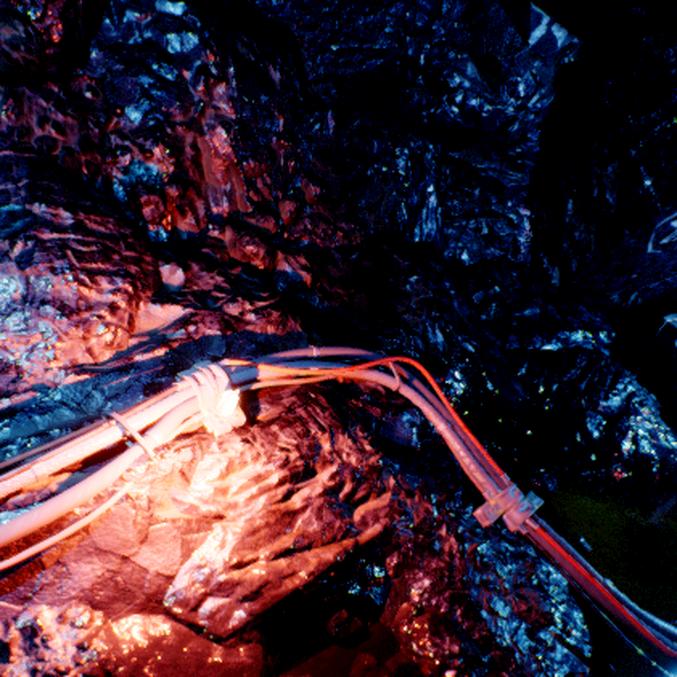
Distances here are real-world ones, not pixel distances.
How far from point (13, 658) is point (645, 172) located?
16.8 ft

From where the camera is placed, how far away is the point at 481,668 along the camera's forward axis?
7.58 ft

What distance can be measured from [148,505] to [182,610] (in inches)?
17.8

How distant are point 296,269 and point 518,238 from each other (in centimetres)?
265

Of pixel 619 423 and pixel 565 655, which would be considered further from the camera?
pixel 619 423

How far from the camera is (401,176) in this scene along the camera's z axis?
399 centimetres

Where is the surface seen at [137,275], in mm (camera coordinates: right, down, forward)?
(-1122, -339, 2832)

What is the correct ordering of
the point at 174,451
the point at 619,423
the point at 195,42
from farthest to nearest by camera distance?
the point at 619,423 → the point at 195,42 → the point at 174,451

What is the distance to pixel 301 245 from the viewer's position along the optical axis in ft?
12.4

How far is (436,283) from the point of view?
164 inches

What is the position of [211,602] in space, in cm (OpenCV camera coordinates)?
(-55, 113, 209)

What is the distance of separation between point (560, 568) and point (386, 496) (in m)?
1.05

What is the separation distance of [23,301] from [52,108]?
113 cm

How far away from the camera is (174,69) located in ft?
10.1

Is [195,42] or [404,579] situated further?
[195,42]

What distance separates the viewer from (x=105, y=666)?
1718 millimetres

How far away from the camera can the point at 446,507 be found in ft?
9.41

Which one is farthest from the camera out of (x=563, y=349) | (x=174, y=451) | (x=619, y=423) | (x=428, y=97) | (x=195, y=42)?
(x=563, y=349)

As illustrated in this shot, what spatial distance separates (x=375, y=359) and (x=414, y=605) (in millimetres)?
1433

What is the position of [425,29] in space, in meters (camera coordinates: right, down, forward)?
(0.54, -1.97, 3.49)

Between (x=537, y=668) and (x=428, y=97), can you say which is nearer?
(x=537, y=668)

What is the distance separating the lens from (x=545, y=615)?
258cm

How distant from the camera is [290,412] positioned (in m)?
2.75
